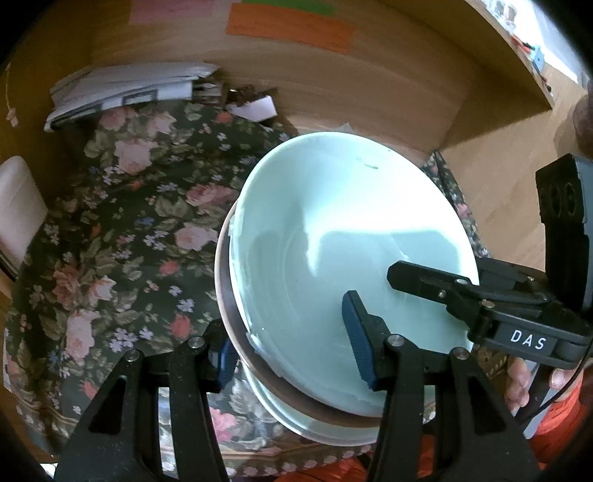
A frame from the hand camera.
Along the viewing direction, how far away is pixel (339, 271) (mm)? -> 133 mm or so.
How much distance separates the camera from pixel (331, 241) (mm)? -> Roughly 139 mm from the viewpoint.
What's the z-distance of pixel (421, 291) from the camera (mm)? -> 116 mm or so.
